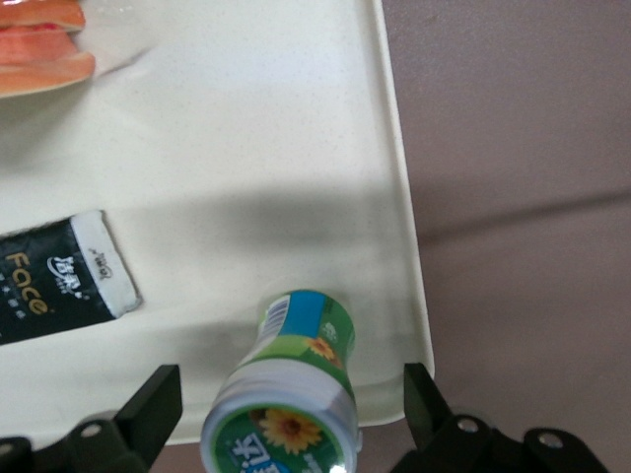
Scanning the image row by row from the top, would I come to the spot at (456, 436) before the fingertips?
No.
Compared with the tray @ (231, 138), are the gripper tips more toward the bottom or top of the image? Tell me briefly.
The gripper tips are closer to the bottom edge than the tray @ (231, 138).
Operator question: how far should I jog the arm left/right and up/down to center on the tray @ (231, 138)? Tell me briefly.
It needs 3.3 cm left and 9.6 cm up.
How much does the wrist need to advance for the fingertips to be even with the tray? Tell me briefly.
Approximately 3.8 cm.
